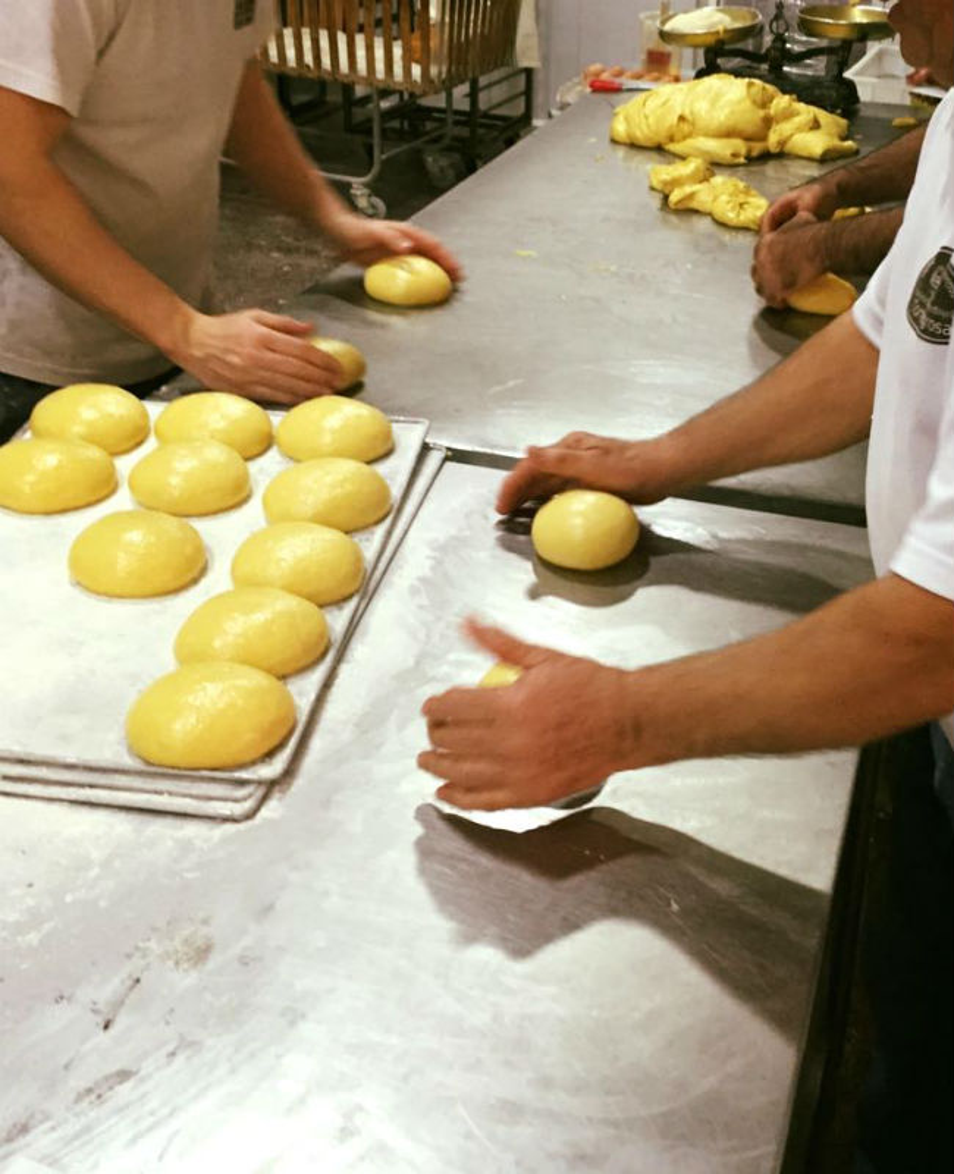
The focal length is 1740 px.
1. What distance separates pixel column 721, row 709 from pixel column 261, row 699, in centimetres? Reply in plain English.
32.1 centimetres or so.
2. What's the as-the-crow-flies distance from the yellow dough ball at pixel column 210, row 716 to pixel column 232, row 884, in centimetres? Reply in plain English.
That's roughly 12.4 centimetres.
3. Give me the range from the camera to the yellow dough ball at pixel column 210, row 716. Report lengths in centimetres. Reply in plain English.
It's about 117.5 centimetres away.
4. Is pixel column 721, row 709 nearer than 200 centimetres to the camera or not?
yes
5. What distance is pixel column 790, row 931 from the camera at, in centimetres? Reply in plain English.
Estimated at 109.1 centimetres.
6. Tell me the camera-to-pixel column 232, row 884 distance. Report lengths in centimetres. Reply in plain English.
About 110.9 centimetres from the camera.
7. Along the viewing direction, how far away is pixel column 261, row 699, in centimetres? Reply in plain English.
Approximately 119.7 centimetres.
